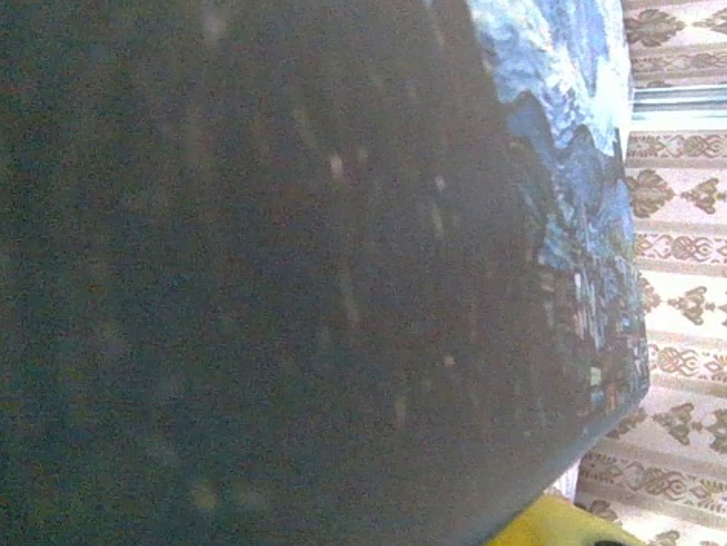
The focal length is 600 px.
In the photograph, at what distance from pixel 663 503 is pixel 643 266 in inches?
11.05

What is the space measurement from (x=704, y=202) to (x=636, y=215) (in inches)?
3.09

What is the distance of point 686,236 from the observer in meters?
0.752

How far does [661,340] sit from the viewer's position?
0.732 m

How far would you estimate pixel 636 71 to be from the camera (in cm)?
76.4

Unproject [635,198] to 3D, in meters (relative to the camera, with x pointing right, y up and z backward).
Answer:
(0.358, 0.099, -0.794)

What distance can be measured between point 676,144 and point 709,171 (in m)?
0.056

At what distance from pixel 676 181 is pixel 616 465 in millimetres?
365

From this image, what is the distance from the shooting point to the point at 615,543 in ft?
0.211

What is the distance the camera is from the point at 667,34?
68.5cm

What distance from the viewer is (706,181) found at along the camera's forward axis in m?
0.760

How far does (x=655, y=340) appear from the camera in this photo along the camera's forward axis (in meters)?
0.736

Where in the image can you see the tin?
[236,227]

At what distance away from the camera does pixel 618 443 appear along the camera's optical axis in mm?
722

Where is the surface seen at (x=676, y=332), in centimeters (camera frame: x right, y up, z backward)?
(37.6, -7.1, -72.7)
